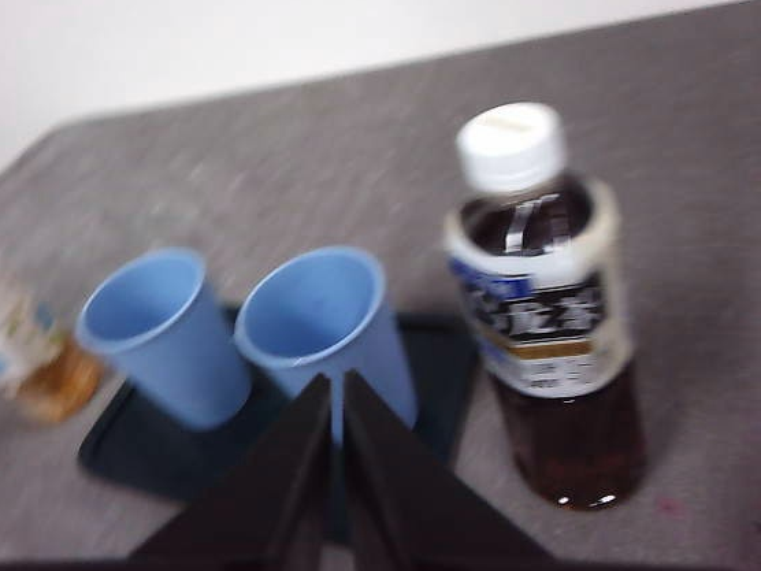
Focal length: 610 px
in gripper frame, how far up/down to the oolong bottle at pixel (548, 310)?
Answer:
down 33mm
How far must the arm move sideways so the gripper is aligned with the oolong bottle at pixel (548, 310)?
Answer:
right 78mm
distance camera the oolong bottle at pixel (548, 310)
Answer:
approx. 228mm
